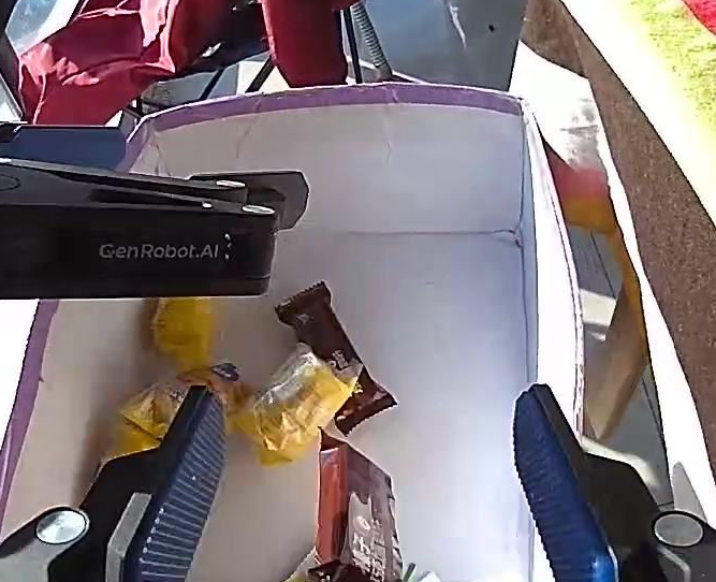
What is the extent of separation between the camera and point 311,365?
0.38m

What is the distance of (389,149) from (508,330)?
137 millimetres

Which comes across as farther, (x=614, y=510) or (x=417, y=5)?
(x=417, y=5)

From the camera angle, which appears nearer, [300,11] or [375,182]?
[375,182]

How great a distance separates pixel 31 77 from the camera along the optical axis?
80.6 centimetres

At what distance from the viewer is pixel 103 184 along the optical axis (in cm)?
14.9

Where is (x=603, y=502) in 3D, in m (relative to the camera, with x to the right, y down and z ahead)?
(0.034, 0.030, 0.085)

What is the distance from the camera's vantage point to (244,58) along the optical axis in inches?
30.27

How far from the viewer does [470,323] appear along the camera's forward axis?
41.4 cm

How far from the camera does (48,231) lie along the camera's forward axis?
12.7 cm

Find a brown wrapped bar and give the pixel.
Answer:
[359, 544]

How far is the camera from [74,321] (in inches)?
13.68

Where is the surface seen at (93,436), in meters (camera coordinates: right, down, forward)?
(-0.152, 0.086, 0.356)

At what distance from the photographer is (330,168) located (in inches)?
17.01

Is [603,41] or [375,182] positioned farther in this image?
[375,182]

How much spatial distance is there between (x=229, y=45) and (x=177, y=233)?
742 millimetres

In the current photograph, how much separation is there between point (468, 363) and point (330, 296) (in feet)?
0.33

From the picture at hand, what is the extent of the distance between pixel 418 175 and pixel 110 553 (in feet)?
1.22
